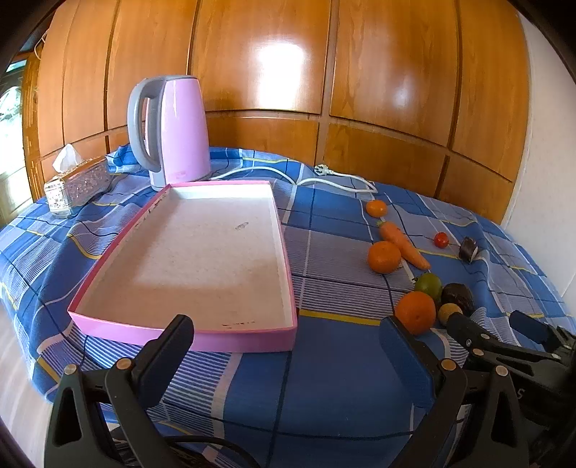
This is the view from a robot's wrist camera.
- Find the real distance, not the image one, between the spot at x=427, y=120 and the spot at x=388, y=350.
A: 37.8 cm
B: 64.4 cm
- B
- So how far away from us is the pink kettle at x=176, y=131 in this picture?
A: 153.6 cm
B: 72.3 cm
C: 326.3 cm
D: 34.0 cm
- D
- What's the depth of the spot at x=427, y=120 in this frame?
A: 44.4 cm
B: 23.1 cm
C: 12.0 cm
- A
- Distance between the pink kettle at x=176, y=131 and the pink tray at x=204, y=276 please
A: 66.7 cm
B: 31.1 cm
C: 143.1 cm
- B
